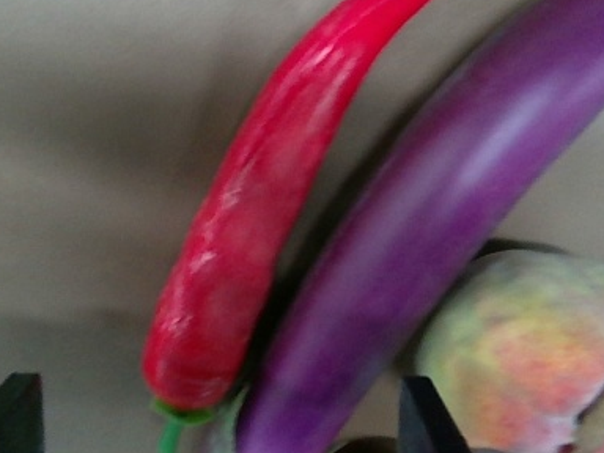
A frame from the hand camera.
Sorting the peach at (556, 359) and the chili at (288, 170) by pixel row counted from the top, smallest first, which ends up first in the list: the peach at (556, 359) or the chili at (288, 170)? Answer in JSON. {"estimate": "the chili"}
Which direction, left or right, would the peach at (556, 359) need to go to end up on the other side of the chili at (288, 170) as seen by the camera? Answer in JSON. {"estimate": "left"}
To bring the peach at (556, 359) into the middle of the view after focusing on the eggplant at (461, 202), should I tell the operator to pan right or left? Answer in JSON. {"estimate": "right"}
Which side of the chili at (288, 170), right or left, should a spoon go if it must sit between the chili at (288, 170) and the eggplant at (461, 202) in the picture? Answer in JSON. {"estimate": "right"}
